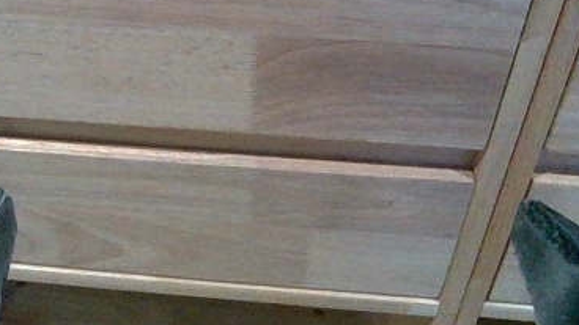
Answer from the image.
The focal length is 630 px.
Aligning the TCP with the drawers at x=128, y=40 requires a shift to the left.
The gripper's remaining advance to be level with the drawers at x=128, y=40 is 30.2 centimeters.
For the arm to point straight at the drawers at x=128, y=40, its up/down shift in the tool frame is 11.4 centimeters down.
